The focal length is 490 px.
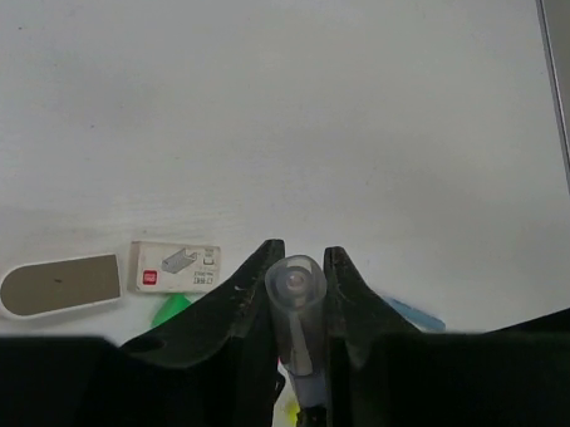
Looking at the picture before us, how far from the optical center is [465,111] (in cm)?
52.8

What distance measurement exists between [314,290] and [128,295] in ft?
0.707

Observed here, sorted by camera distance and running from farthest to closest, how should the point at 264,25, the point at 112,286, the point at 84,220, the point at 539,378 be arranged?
1. the point at 264,25
2. the point at 84,220
3. the point at 112,286
4. the point at 539,378

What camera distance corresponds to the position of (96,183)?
0.301m

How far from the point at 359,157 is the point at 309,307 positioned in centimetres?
32.5

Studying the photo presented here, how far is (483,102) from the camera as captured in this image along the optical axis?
552 mm

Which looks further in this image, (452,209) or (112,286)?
(452,209)

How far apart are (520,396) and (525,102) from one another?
26.36 inches

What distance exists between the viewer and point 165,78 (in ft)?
1.095

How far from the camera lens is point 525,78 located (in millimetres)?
617

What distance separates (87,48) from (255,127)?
4.89 inches

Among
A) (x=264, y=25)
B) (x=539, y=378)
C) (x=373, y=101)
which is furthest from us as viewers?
(x=373, y=101)

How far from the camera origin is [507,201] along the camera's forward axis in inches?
21.92

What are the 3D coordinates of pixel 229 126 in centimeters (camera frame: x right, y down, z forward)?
(-4.0, -6.3, 35.8)

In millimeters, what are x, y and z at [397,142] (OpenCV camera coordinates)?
(107, -67, 459)

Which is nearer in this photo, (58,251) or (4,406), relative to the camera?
(4,406)

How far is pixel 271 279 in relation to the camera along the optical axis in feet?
0.380

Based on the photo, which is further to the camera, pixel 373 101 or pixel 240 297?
pixel 373 101

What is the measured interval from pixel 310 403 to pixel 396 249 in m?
0.308

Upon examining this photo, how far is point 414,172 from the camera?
46.8 cm

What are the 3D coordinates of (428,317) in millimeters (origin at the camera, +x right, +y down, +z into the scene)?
(134, 96, 450)

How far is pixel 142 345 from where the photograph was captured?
7.5 centimetres

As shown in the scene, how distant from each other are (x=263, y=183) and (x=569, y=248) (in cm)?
48.3
